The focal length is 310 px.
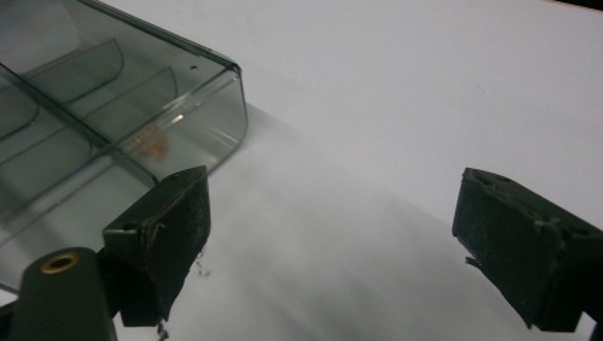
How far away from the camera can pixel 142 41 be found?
0.611 ft

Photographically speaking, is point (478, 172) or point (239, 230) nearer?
point (478, 172)

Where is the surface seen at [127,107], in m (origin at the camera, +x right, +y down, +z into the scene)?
(-0.113, -0.041, 0.201)

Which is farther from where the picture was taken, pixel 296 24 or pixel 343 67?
pixel 296 24

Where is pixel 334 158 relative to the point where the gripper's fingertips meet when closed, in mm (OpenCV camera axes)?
(10, -13, 63)

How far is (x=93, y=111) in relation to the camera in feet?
0.65

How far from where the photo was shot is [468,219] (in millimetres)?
87

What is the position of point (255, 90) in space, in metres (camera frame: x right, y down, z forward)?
(-0.032, -0.056, 0.215)

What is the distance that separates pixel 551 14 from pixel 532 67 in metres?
0.10

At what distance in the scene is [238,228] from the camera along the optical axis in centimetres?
14.8

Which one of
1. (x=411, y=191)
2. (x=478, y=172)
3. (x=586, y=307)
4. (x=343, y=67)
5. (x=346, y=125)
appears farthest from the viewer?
(x=343, y=67)

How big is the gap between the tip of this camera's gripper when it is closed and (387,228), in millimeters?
53

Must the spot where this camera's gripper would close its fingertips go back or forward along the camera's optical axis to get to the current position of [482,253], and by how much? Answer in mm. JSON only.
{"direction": "back", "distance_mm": 31}

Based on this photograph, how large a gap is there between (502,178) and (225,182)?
0.12 m

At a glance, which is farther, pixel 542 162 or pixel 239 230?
pixel 542 162

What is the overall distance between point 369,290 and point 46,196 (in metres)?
0.17

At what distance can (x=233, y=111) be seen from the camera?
6.27 inches

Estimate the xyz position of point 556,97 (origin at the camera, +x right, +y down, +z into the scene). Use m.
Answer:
(0.177, -0.050, 0.212)

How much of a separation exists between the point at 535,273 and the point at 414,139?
12.7cm

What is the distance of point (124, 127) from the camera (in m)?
0.19

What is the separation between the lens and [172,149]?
0.16m

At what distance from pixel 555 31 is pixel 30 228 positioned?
1.315 feet

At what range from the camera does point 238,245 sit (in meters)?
0.14

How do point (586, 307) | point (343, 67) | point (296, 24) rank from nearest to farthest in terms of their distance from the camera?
point (586, 307), point (343, 67), point (296, 24)

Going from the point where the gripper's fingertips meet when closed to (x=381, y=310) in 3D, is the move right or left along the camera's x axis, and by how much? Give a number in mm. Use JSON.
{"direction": "right", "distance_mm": 24}

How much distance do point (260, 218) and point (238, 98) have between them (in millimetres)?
61

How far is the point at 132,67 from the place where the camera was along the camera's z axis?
8.70 inches
